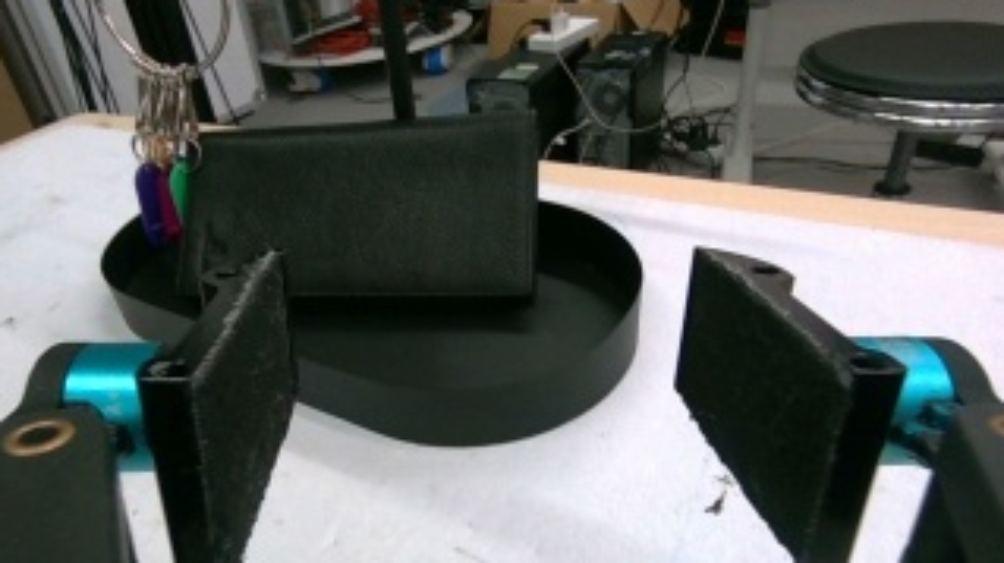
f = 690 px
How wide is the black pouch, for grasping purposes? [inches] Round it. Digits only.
3
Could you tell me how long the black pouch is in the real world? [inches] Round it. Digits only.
7
